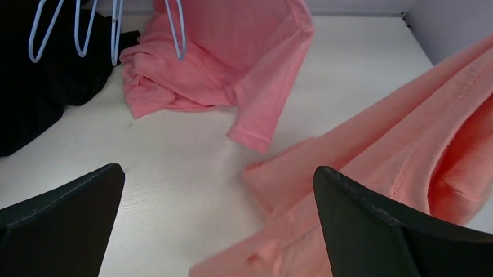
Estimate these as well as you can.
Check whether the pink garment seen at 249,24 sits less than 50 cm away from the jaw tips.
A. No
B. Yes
B

